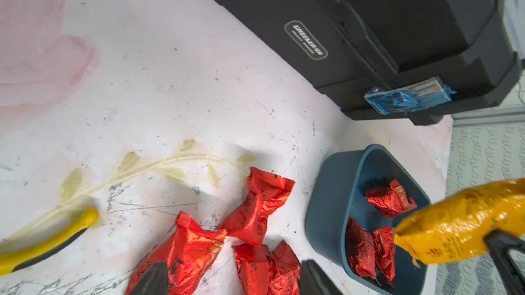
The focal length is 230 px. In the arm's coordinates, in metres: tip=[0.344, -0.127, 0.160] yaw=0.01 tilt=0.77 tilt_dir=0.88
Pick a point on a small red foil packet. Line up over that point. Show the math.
Small red foil packet: at (189, 251)
Where the gripper would land: (154, 215)
Offset right in the picture ≈ 0.021 m
Offset up in the picture ≈ -0.024 m
Picture right, in the arm's axes = (cos(yaw), sin(yaw)) = (cos(0.01), sin(0.01)) = (1.000, 0.010)
Picture up, in the arm's axes = (-sin(yaw), cos(yaw)) = (-0.010, 1.000)
Move = offset right · picture right + offset up · picture up = 0.021 · (1.000, 0.010) + (-0.024) · (-0.010, 1.000) = (0.021, -0.024) m
Goal = tip + move = (0.344, -0.127) + (0.021, -0.024) = (0.365, -0.151) m
Distance to move = √(0.021² + (-0.024)²) = 0.032 m
Lined up before the move (within 0.02 m)? 0.032 ≥ 0.02, so no
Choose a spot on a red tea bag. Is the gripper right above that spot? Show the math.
Red tea bag: at (252, 264)
Where the gripper would land: (154, 215)
Offset right in the picture ≈ 0.096 m
Offset up in the picture ≈ -0.054 m
Picture right, in the arm's axes = (cos(yaw), sin(yaw)) = (cos(0.01), sin(0.01)) = (1.000, 0.010)
Picture up, in the arm's axes = (-sin(yaw), cos(yaw)) = (-0.010, 1.000)
Move = offset right · picture right + offset up · picture up = 0.096 · (1.000, 0.010) + (-0.054) · (-0.010, 1.000) = (0.097, -0.053) m
Goal = tip + move = (0.344, -0.127) + (0.097, -0.053) = (0.441, -0.180) m
Distance to move = √(0.097² + (-0.053)²) = 0.111 m
Lined up (within 0.02 m)? 0.111 ≥ 0.02, so no
